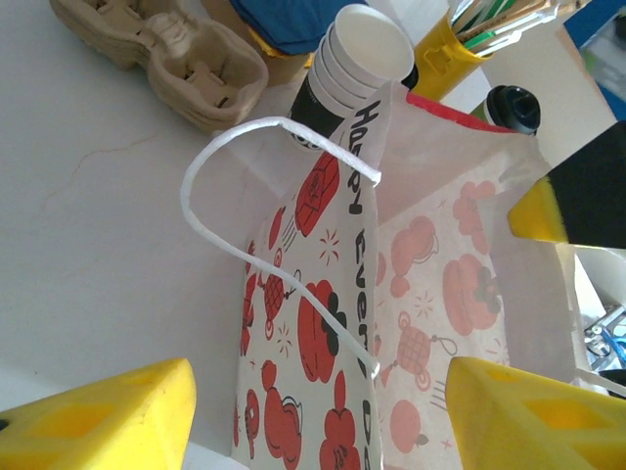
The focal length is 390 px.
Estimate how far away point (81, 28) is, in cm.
35.2
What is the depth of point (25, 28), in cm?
38.3
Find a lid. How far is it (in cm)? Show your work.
Location: (514, 107)
Opposite edges: (487, 99), (540, 116)
Apparent span = √((540 - 487)² + (116 - 99)²) = 56 px
Real span ≈ 7.8 cm
Depth = focal length · real span / apparent span = 390 · 7.8 / 56 = 54.3 cm
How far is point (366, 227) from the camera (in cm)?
16.5
